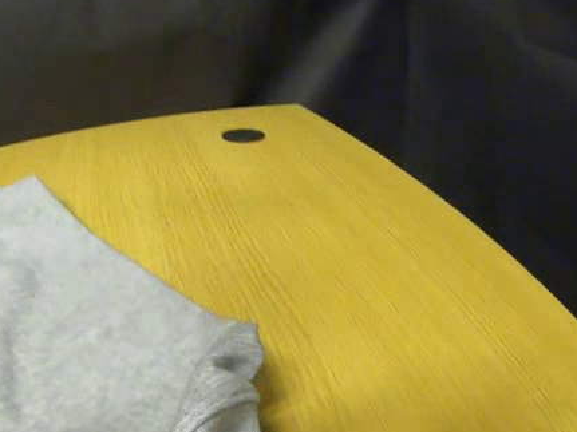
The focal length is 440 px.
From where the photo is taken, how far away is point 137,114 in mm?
647

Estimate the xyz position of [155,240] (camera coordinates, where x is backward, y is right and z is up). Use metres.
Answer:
(-0.337, -0.107, -0.021)

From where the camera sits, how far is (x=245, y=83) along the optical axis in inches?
27.74

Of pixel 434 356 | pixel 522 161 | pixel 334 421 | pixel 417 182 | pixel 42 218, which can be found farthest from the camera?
pixel 522 161

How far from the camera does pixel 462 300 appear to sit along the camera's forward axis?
12.00 inches

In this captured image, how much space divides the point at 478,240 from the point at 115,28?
576 millimetres

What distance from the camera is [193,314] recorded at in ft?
0.811

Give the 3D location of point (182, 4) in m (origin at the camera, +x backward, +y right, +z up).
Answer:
(-0.588, -0.137, 0.386)

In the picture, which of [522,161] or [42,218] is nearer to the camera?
[42,218]

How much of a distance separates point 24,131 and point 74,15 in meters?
0.227

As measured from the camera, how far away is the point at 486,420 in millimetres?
206

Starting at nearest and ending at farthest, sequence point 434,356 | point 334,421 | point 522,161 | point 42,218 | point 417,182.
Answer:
1. point 334,421
2. point 434,356
3. point 42,218
4. point 417,182
5. point 522,161

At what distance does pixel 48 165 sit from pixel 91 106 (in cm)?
18.1

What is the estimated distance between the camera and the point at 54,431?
16.5 centimetres

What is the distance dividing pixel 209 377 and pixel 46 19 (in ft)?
2.047

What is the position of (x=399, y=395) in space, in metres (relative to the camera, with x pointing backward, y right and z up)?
(-0.221, 0.069, -0.110)

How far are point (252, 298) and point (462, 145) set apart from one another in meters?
0.619

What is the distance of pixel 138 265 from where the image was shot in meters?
0.287

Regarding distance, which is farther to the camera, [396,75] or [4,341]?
[396,75]

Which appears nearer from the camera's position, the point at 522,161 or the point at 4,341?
the point at 4,341

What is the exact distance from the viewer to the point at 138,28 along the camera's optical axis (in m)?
0.577

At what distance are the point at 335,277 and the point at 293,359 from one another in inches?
3.62

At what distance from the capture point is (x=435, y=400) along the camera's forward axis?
0.715ft
